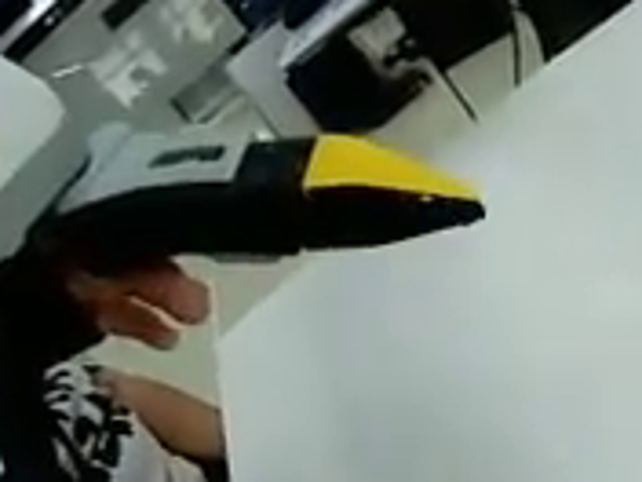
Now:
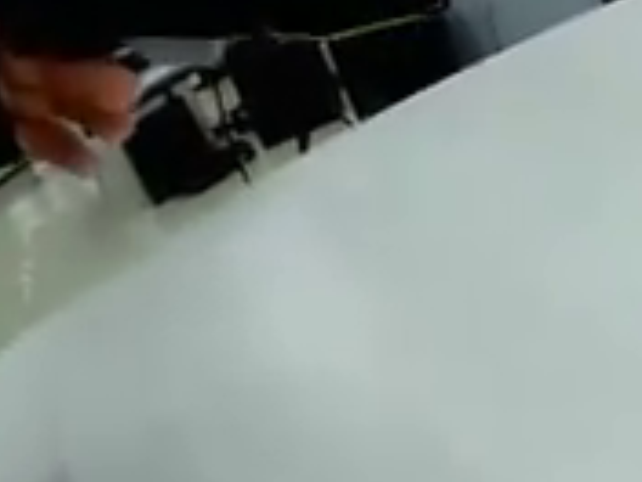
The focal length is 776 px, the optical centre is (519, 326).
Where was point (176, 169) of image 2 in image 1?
[349, 105]
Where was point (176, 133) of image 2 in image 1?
[343, 71]
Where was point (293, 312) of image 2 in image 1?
[633, 237]
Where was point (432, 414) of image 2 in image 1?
out of view
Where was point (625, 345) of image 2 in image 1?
out of view
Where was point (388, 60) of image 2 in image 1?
out of view
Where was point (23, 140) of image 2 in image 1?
moved
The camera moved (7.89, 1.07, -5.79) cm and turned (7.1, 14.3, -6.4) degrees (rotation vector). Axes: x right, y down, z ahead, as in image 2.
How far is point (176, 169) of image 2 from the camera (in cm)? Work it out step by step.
Match in image 1: (349, 105)
Lens distortion: too large to triangulate
Depth by eye ~ 336.3 cm
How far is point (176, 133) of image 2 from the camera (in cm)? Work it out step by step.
Match in image 1: (343, 71)
Lens distortion: too large to triangulate
Depth by eye ~ 329.6 cm
